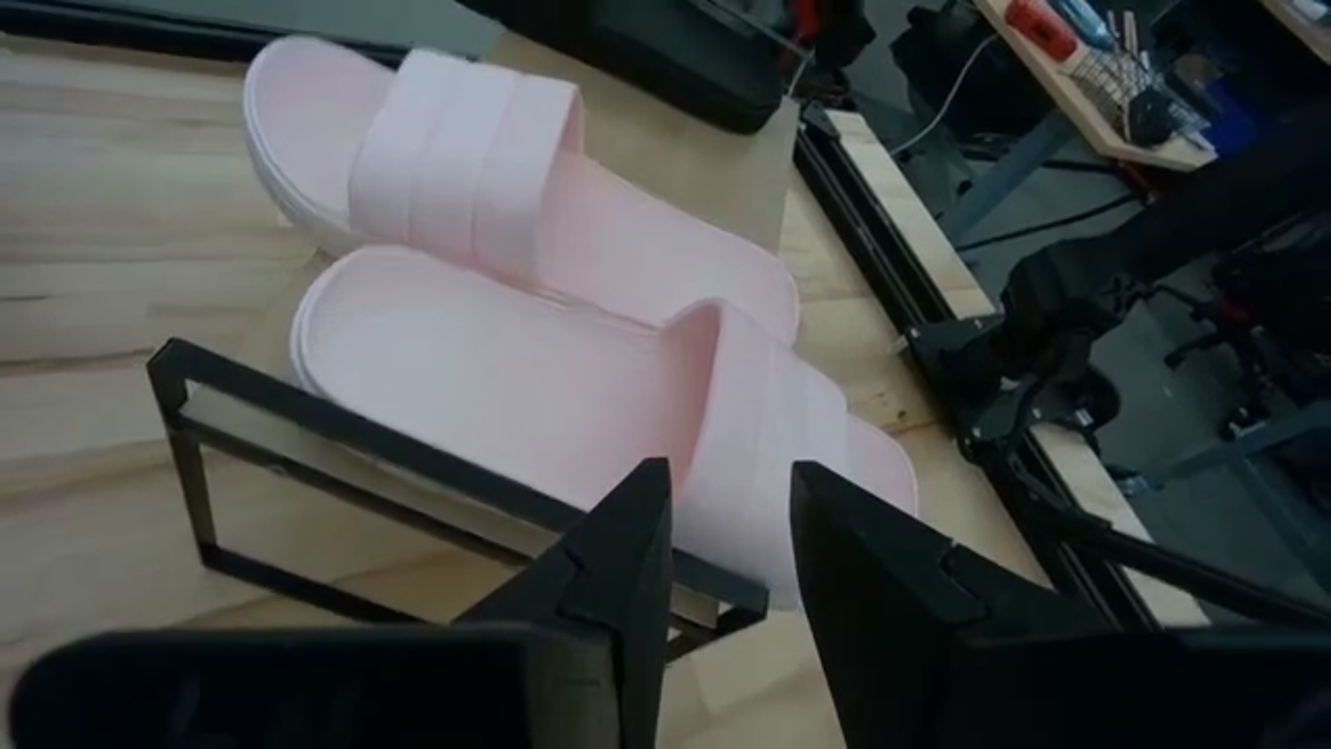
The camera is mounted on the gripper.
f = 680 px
Measure the straight-line distance from the strap near x=473, y=125 to the pink slide near x=427, y=159. Give it in inches. Answer in JSON. -> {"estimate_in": 0.9}
The strap near x=473, y=125 — how wide is it in reality, in inches? Answer in JSON. -> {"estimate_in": 2.7}
From where this photo was taken, how far away is the pink slide near x=427, y=159, in inches? Answer in JSON. -> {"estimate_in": 9.5}
